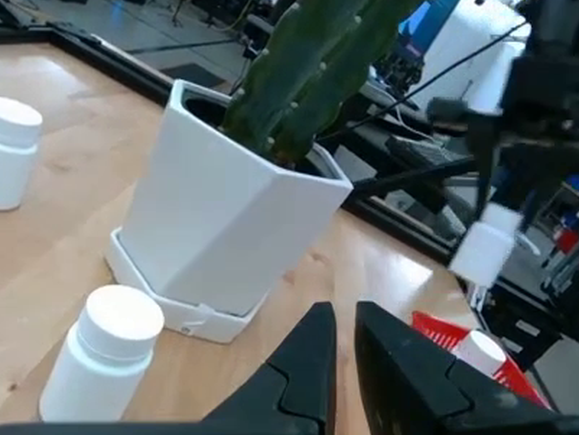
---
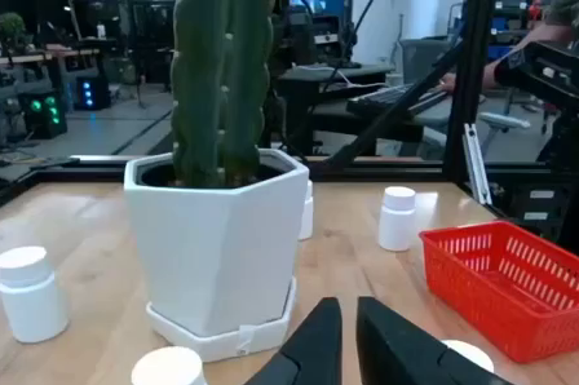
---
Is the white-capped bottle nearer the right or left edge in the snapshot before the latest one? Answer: Left
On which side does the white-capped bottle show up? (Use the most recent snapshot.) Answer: Right
